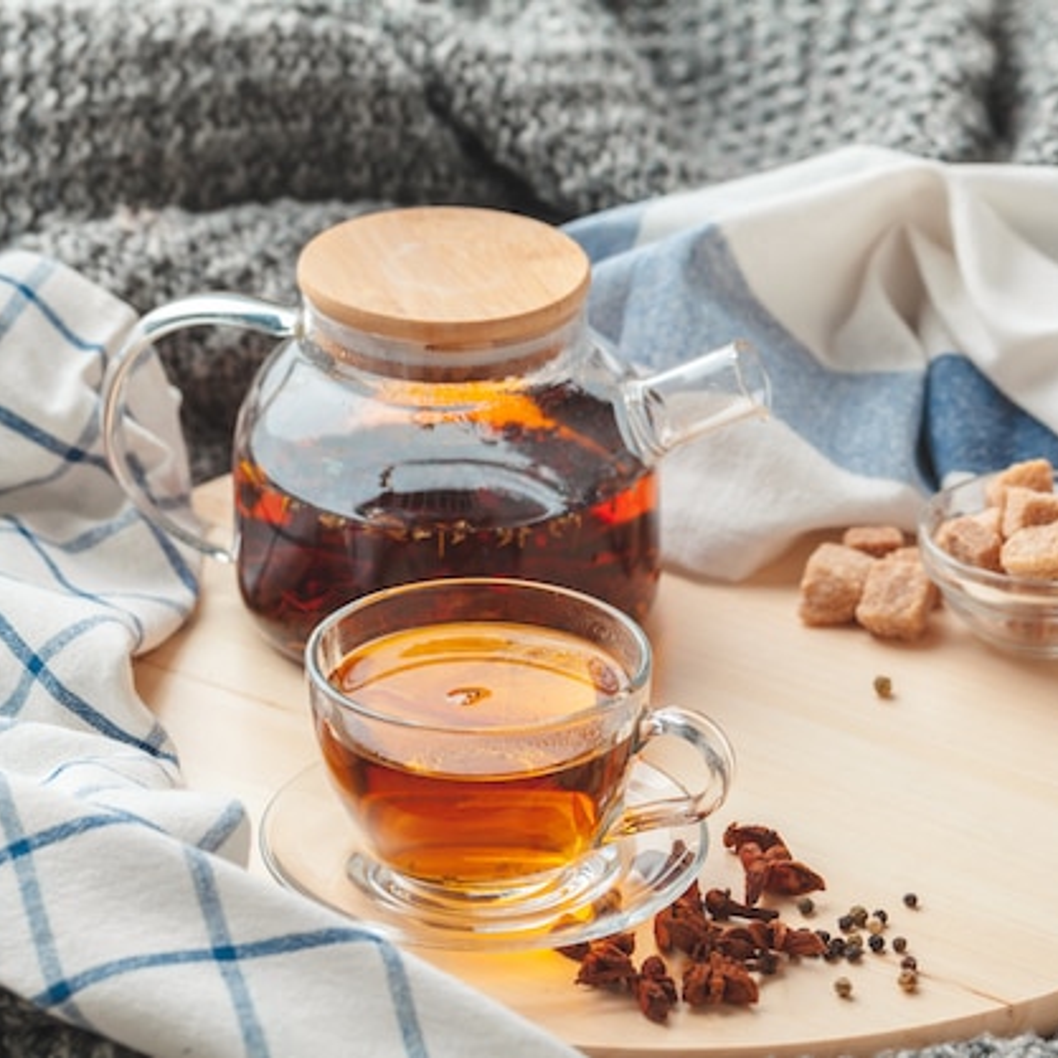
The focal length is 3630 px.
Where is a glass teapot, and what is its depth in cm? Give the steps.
Location: (437, 422)
Endpoints: (107, 437), (767, 402)
Apparent size = sqrt((767 - 107)^2 + (437 - 402)^2) = 661 px
True size: about 20.5 cm
Distance = focal length * true size / apparent size = 3630 * 20.5 / 661 = 112.6 cm
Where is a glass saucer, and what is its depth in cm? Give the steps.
Location: (478, 924)
Endpoints: (265, 863), (686, 884)
Apparent size = sqrt((686 - 265)^2 + (884 - 863)^2) = 422 px
True size: about 12.0 cm
Distance = focal length * true size / apparent size = 3630 * 12.0 / 422 = 103.2 cm
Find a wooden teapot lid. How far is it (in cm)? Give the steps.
Location: (445, 275)
Endpoints: (300, 272), (589, 280)
Apparent size = sqrt((589 - 300)^2 + (280 - 272)^2) = 289 px
True size: about 9.0 cm
Distance = focal length * true size / apparent size = 3630 * 9.0 / 289 = 113.0 cm
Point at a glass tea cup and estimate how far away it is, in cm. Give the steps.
Location: (493, 742)
Endpoints: (310, 696), (726, 792)
Apparent size = sqrt((726 - 310)^2 + (792 - 696)^2) = 427 px
True size: about 12.0 cm
Distance = focal length * true size / apparent size = 3630 * 12.0 / 427 = 102.0 cm
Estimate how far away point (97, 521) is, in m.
1.21
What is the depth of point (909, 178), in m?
1.32
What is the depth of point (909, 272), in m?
1.35
